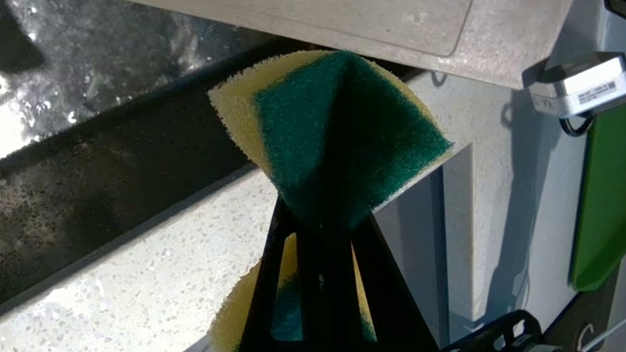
farther object (the spot at column 218, row 37 | the spot at column 504, row 303): The spot at column 504, row 303.
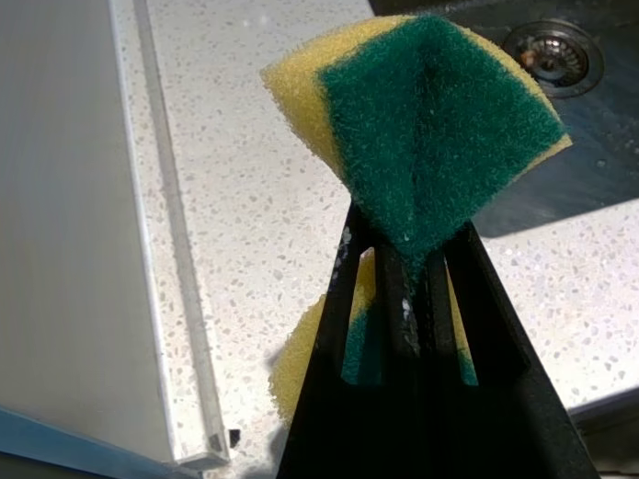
farther object (the spot at column 557, row 314 | the spot at column 591, row 51): The spot at column 591, row 51.
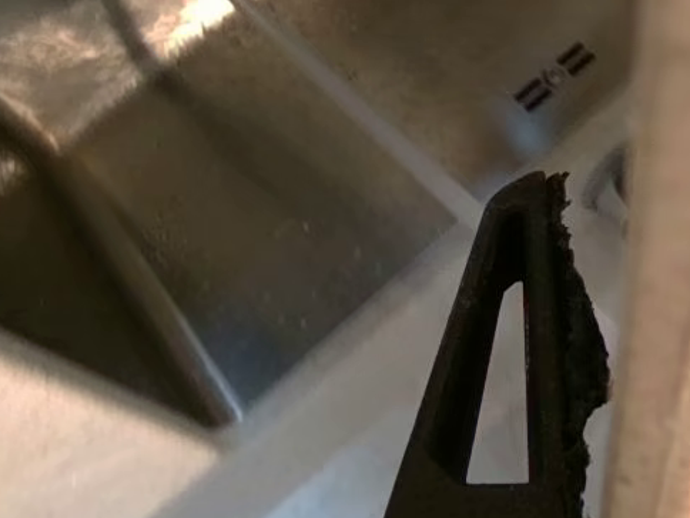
farther object (the spot at column 449, row 260 | the spot at column 87, row 124): The spot at column 87, row 124.
